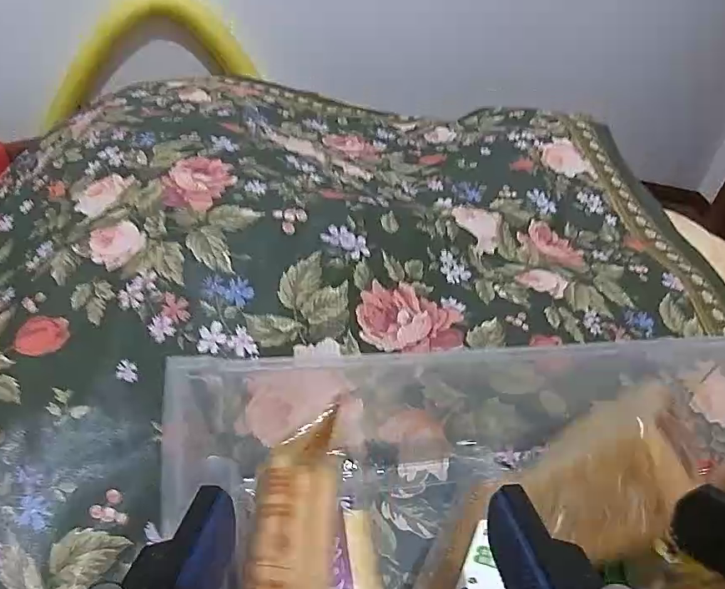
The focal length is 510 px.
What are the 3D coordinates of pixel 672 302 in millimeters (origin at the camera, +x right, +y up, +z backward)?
(228, 1, -331)

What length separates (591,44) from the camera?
132.3 cm

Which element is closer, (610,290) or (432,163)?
(610,290)

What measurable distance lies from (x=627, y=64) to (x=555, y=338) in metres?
1.565

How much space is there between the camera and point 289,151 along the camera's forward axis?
0.392 m

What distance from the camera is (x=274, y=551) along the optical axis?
123 mm

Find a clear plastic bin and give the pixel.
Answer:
[180,426]

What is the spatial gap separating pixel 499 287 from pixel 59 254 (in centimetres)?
26.1

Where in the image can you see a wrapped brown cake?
(606,485)

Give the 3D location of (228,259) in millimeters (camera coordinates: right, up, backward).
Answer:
(-69, 19, -261)

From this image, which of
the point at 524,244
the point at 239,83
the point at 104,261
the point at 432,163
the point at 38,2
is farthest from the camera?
the point at 38,2

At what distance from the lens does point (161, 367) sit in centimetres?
21.7

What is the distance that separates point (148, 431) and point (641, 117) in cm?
188.8

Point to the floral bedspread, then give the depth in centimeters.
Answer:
[280, 243], 27.4 centimeters

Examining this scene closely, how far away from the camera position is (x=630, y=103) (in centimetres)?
151.8

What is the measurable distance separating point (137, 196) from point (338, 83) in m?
1.101

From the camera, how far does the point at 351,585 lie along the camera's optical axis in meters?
0.149

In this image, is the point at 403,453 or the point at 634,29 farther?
the point at 634,29

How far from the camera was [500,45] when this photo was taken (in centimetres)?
128.8

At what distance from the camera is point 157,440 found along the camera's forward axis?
197mm
